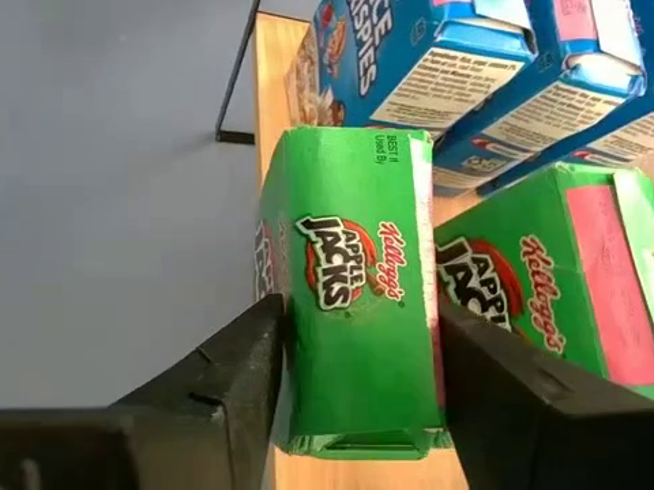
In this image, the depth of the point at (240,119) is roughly 0.397 m.
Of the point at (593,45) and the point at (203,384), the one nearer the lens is the point at (203,384).
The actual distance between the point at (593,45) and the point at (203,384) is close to 0.164 m.
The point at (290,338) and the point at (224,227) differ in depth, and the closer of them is the point at (290,338).
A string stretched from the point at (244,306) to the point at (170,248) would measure 0.073 m.
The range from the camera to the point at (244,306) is 0.355 m.
